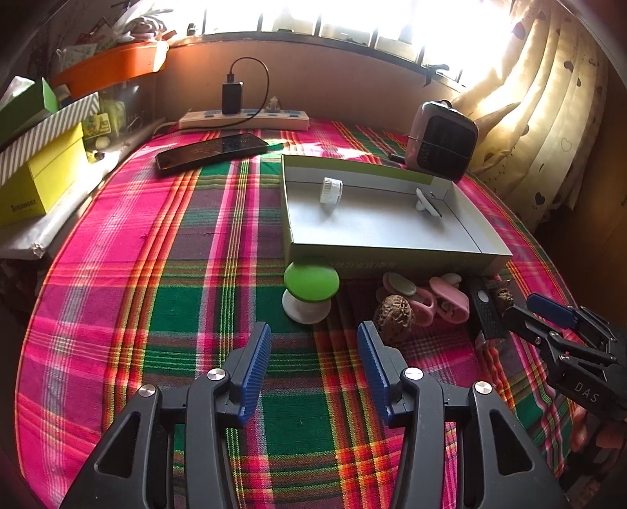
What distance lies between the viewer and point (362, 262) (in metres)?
0.170

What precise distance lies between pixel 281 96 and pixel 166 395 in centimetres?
62.3

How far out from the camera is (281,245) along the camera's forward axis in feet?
0.661

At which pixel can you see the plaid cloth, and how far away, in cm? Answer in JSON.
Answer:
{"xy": [188, 274], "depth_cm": 16.6}

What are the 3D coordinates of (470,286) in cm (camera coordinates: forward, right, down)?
(17.9, 13.8, 1.8)

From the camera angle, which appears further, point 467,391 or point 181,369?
point 181,369

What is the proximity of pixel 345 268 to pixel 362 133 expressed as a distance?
0.443 metres

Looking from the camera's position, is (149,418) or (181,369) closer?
(149,418)

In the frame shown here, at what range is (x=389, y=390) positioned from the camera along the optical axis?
0.233ft

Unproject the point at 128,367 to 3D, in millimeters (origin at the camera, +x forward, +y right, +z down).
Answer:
(111, -118, 65)

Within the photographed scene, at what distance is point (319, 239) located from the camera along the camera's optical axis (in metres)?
0.209

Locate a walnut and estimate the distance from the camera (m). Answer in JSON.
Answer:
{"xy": [393, 315], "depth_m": 0.141}

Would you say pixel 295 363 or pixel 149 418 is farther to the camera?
pixel 295 363

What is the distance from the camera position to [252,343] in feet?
0.320

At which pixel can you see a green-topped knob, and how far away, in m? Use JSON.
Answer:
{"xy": [311, 280], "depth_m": 0.144}

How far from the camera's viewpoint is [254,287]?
17.0cm

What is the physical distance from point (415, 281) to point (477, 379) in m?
0.103

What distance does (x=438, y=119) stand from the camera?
0.288 metres

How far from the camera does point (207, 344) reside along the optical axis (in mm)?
136

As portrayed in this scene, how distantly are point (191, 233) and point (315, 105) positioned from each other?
0.500 meters
